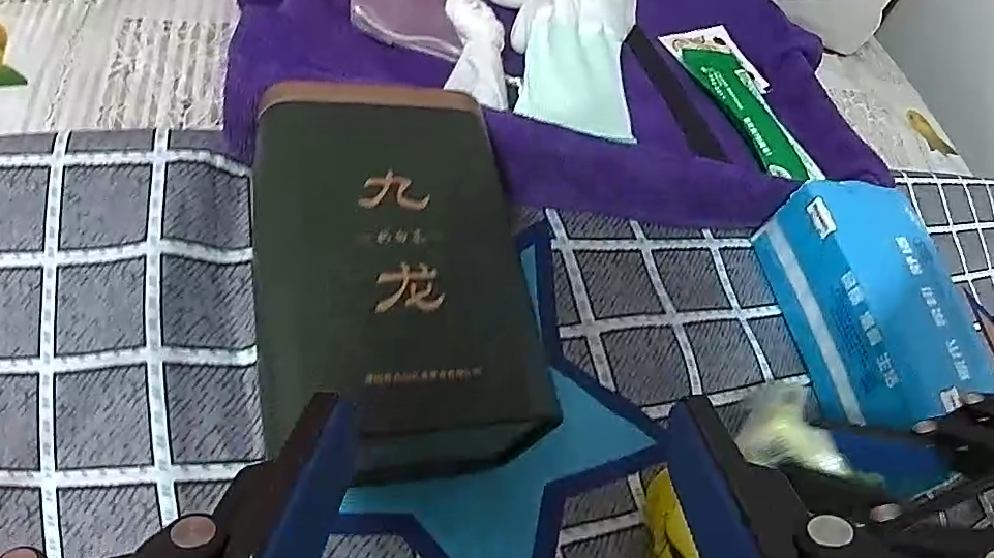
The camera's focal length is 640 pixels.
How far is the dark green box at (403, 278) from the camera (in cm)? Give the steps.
Physical size ≈ 7.7 cm
Edges: (253, 290), (520, 269)
Apparent size = √((520 − 253)² + (290 − 269)²) = 268 px
Depth = focal length × physical size / apparent size = 640 × 7.7 / 268 = 18.4 cm
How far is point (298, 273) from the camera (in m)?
0.16
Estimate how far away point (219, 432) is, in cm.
18.6
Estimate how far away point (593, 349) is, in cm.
25.3
